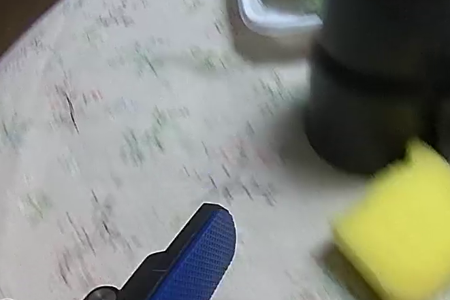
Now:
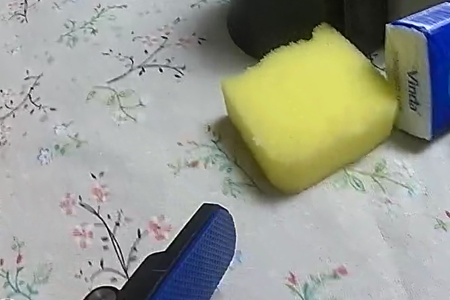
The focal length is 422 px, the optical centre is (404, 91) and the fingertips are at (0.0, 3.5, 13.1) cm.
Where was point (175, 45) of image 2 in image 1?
[256, 161]
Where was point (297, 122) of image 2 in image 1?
[414, 258]
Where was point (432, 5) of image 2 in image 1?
out of view
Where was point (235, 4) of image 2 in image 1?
[317, 118]
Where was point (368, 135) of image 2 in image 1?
out of view
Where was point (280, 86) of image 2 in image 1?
[389, 221]
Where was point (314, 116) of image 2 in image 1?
[427, 248]
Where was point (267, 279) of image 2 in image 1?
out of view
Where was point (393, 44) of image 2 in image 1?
out of view
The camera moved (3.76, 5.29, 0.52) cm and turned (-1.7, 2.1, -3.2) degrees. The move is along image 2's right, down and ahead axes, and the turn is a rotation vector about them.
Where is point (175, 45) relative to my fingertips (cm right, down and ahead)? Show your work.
Match in image 1: (256, 161)
Lens distortion: too large to triangulate
Depth ≈ 21.0 cm
Right of the camera ≈ -12.8 cm
Down from the camera ≈ -2.6 cm
From the fingertips = (right, down, depth) - fingertips = (-12.8, -2.6, 21.0) - (0.0, 3.5, 13.1) = (-12.8, -6.1, 7.9) cm
If I closed now, would that point be between the fingertips? no
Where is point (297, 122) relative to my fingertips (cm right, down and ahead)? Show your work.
Match in image 1: (414, 258)
Lens distortion: significant, but it mostly cancels in the depth
Corrected for the turn = (414, 258) rotated by (1.7, -2.1, 3.2) degrees = (390, 244)
Parallax in y = 244 - 122 = 122 px
Pixels from centre = 244 - 91 = 153 px
Depth = (focal length × move down - pixels from centre × move ahead) / parallax = (422 × 5.29 - 153 × 0.52) / 122 = (2232.38 - 79.56) / 122 = 2152.82 / 122 = 17.6 cm
Right of the camera = (x - centre x) × depth / focal length = (297 - 404) × 17.6 / 422 = -4.5 cm
Down from the camera = (y - centre y) × depth / focal length = (122 - 91) × 17.6 / 422 = 1.3 cm
From the fingertips = (right, down, depth) - fingertips = (-4.5, 1.3, 17.6) - (0.0, 3.5, 13.1) = (-4.5, -2.2, 4.5) cm
If I closed now, would that point be between the fingertips? no
